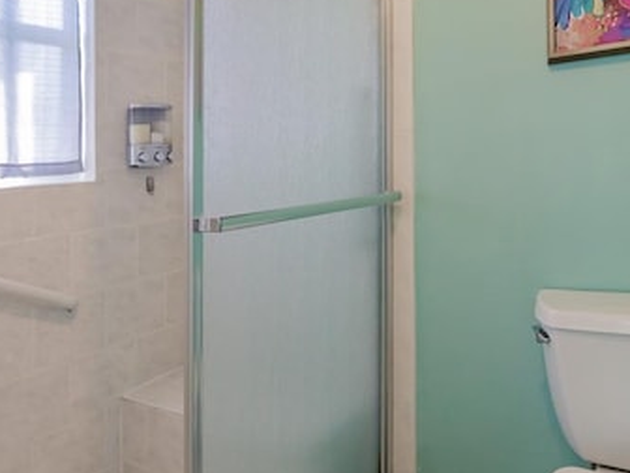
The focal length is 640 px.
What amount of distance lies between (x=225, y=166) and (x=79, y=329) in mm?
973

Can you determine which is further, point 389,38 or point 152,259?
point 152,259

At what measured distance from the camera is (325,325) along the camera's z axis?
155cm

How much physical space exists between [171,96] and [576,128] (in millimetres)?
1320

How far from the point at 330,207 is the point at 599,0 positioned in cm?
76

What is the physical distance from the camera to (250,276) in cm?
130

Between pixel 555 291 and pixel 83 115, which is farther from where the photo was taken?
pixel 83 115

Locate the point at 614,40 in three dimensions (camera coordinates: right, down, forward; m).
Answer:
(0.66, -0.43, 1.40)

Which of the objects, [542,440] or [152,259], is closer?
[542,440]

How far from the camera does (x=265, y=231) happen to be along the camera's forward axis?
4.36ft

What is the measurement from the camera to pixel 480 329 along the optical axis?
5.36 ft

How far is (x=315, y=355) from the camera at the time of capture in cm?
152

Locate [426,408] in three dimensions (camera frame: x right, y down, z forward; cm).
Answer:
(30, 46, 175)

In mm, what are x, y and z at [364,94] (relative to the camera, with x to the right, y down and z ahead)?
(130, -369, 1665)

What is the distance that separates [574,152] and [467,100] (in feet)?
0.98

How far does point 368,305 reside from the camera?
1725 mm

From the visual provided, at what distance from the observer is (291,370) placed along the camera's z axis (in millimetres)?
1438

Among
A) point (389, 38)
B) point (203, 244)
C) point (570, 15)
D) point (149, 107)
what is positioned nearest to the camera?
point (203, 244)

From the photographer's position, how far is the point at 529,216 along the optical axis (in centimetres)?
154

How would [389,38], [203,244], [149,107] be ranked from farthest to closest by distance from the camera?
[149,107] → [389,38] → [203,244]

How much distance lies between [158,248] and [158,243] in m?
0.02

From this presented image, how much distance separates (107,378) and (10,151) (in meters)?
0.73

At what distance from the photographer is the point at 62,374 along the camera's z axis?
1872 millimetres
